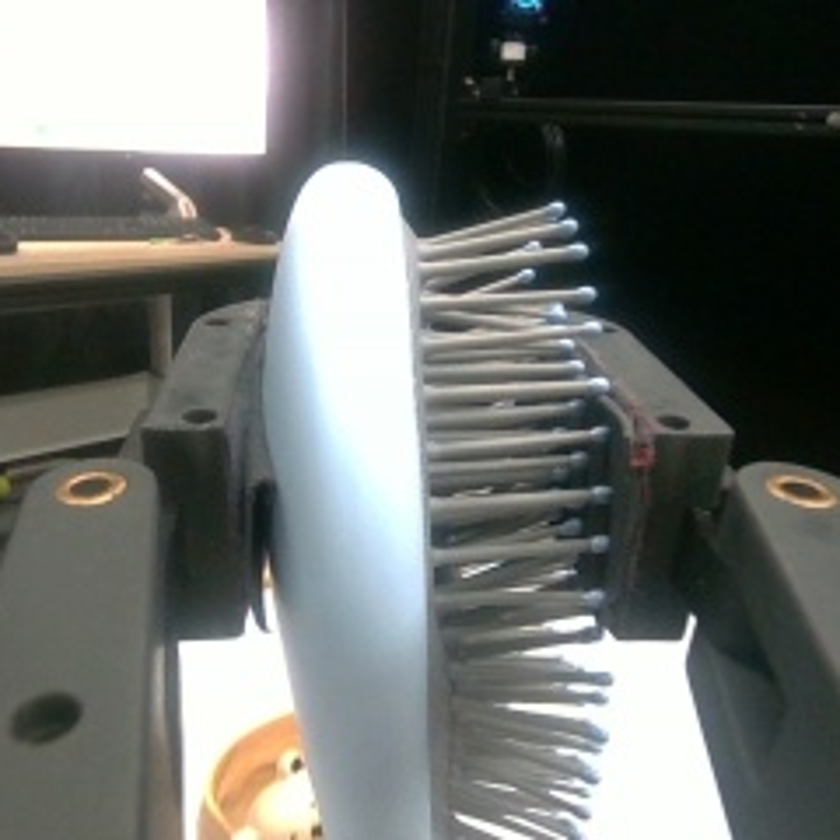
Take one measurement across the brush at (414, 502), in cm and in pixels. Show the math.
Real size ≈ 3.9 cm
Endpoints: (278, 502), (607, 502)
Size in the image = 607 - 278 = 329 px
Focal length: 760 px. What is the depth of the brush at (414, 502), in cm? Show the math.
Depth = focal length × real size / size in the image = 760 × 3.9 / 329 = 9.0 cm
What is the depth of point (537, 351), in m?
0.104
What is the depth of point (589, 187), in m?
1.376
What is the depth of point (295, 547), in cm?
8.4
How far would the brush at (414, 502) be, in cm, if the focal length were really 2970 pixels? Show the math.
Depth = focal length × real size / size in the image = 2970 × 3.9 / 329 = 35.2 cm
